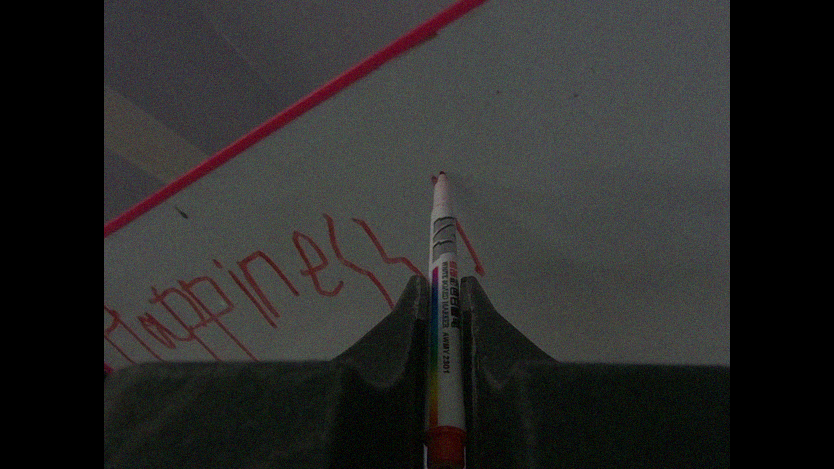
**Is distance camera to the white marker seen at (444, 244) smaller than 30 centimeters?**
Yes.

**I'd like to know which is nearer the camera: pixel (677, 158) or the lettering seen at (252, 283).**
Pixel (677, 158), by the look of it.

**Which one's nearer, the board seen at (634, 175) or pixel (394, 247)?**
The board seen at (634, 175), I think.

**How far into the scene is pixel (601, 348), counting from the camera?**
Looks like 24.9 centimeters.

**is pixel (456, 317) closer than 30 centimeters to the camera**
Yes.

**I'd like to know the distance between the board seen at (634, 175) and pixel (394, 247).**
Just about 12.6 centimeters.

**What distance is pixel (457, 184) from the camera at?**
It's about 20.8 centimeters away.

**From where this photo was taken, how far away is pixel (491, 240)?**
22.0 centimeters or so.

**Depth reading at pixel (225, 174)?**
Roughly 22.3 centimeters.

